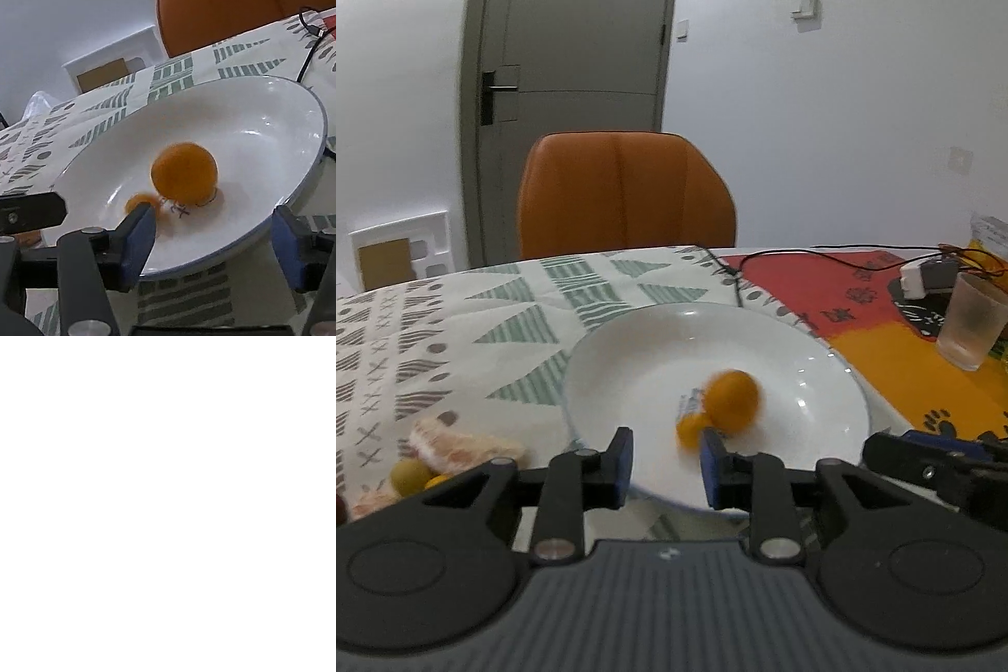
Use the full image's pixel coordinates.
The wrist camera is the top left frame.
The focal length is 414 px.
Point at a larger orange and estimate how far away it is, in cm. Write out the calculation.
Location: (185, 170)
Endpoints: (150, 175), (218, 175)
Apparent size = 218 − 150 = 68 px
True size ≈ 4.4 cm
Distance from the camera = focal length × true size ÷ apparent size = 414 × 4.4 ÷ 68 = 26.8 cm
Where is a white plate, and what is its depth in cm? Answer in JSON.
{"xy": [283, 103], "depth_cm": 29.8}
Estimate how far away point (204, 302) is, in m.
0.207
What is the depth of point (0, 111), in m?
1.953
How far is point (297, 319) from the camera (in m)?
0.177
